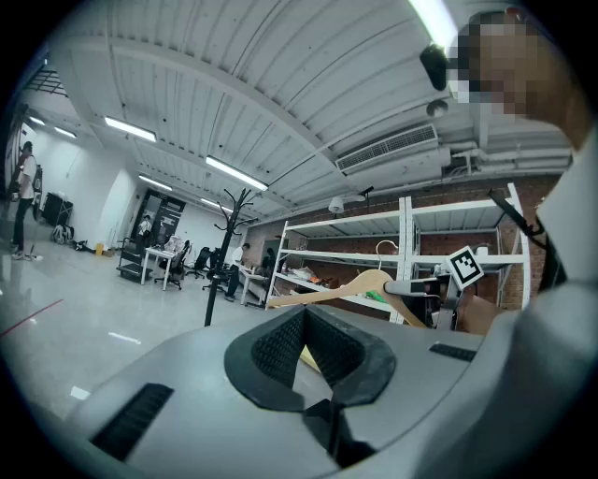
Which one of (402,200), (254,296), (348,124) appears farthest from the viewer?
(254,296)

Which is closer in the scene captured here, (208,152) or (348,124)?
(348,124)

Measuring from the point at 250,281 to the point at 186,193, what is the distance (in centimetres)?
395.8

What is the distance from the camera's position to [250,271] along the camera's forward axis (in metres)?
3.69

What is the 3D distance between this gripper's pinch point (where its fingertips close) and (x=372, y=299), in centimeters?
128.5

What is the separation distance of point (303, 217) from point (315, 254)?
1.82m

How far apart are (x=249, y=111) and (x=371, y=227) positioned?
2178mm

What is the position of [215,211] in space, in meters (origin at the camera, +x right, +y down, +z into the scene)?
(-3.538, -1.076, 5.262)

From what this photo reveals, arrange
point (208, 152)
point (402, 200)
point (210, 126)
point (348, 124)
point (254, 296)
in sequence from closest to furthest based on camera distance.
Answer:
point (402, 200) → point (348, 124) → point (210, 126) → point (208, 152) → point (254, 296)

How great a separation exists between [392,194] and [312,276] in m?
1.81

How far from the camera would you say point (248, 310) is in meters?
2.79

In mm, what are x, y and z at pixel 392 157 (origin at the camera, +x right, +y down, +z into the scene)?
(1111, -974, 1398)

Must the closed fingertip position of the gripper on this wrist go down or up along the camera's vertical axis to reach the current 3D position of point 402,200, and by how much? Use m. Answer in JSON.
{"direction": "up", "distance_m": 0.401}

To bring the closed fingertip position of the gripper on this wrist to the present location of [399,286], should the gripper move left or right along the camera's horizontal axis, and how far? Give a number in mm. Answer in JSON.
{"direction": "right", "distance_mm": 185}

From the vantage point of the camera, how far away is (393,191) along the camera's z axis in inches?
70.64

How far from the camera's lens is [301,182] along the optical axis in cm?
285.0

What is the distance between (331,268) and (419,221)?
1.52 meters

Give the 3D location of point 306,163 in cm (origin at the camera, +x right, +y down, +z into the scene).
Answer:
(8.4, -127.7, 224.6)

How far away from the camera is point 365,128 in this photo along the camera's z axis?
4.495 feet

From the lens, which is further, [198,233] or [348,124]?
[198,233]

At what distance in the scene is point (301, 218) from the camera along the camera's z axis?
3490mm

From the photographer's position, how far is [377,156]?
1407 millimetres

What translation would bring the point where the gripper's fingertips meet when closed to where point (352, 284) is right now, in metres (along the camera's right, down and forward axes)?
(0.097, 0.043, 0.161)

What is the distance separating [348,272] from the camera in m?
2.07

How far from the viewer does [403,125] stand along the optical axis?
45.17 inches

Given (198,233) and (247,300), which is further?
(198,233)

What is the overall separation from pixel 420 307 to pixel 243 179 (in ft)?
9.10
